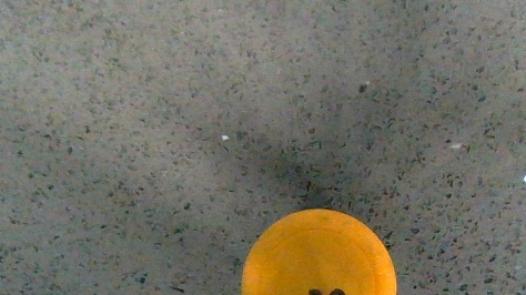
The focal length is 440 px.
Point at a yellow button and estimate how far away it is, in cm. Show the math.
Pixel: (324, 250)
Opposite edges: (242, 289), (392, 263)
Apparent size = √((392 - 242)² + (289 - 263)²) = 152 px
True size ≈ 3.6 cm
Distance = focal length × true size / apparent size = 440 × 3.6 / 152 = 10.4 cm
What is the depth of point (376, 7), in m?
0.189
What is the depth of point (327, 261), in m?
0.103
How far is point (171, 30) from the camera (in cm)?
19.6
